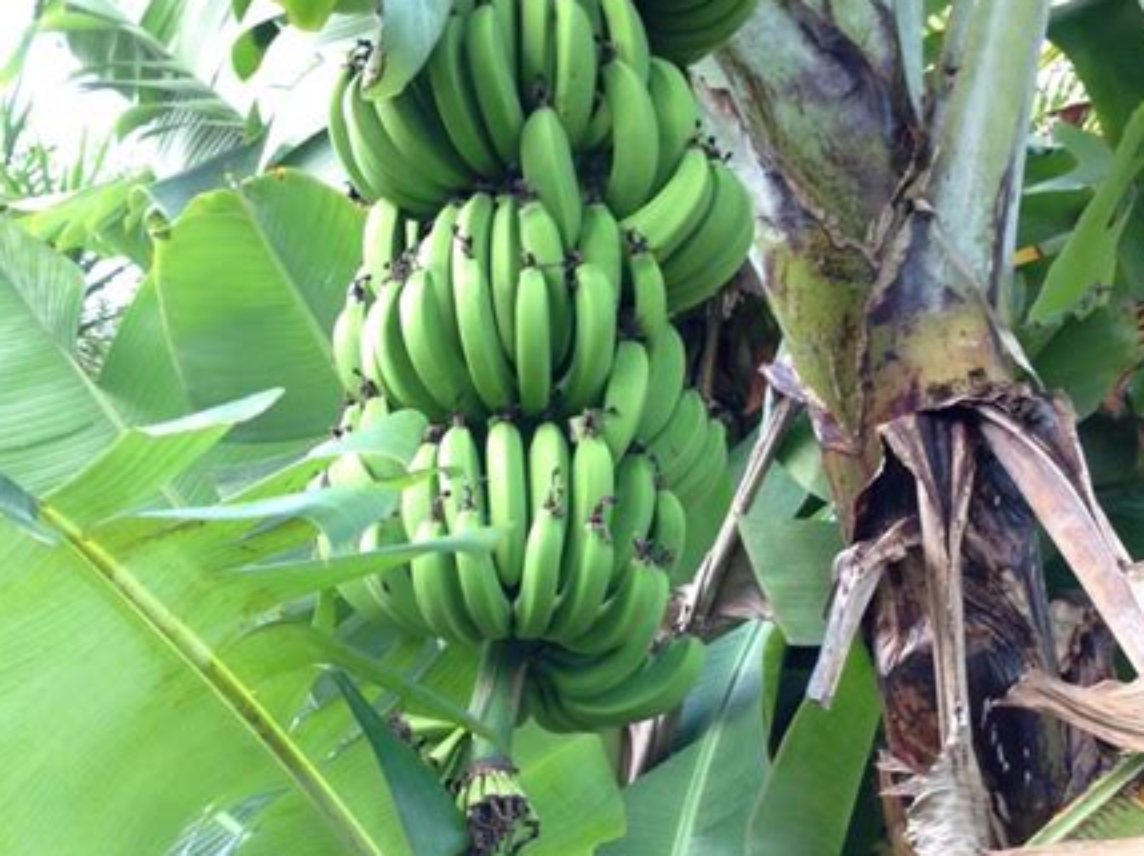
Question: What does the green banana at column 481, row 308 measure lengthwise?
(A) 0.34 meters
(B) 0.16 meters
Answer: B

